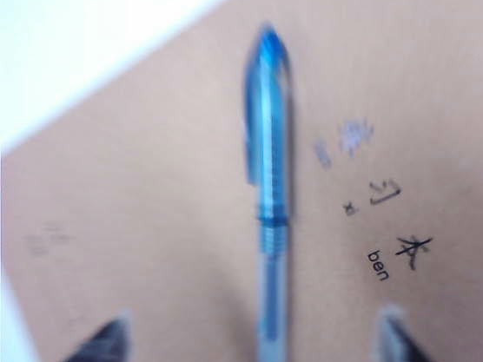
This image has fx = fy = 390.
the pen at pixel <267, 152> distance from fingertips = 61 millimetres
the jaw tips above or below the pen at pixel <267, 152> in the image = below
